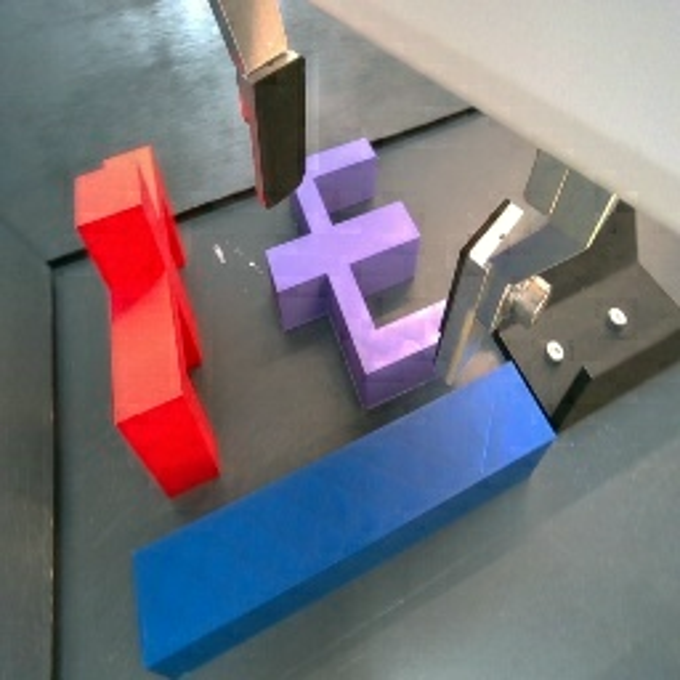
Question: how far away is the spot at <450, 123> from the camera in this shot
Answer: 0.387 meters.

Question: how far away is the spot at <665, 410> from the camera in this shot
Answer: 0.248 meters.

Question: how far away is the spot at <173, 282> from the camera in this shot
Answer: 0.235 meters.

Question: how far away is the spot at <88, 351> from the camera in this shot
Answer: 0.281 meters.

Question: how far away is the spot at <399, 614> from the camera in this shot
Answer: 0.203 meters.

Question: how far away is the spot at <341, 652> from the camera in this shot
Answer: 0.197 meters.

